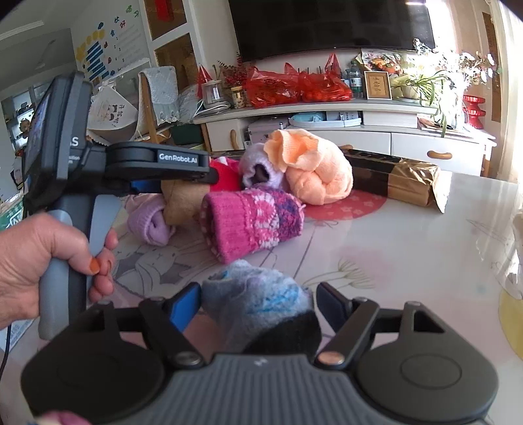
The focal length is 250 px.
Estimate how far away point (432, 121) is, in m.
0.956
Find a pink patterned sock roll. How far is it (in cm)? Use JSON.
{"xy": [251, 220], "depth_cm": 22.2}
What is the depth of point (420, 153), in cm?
100.5
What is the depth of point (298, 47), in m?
1.148
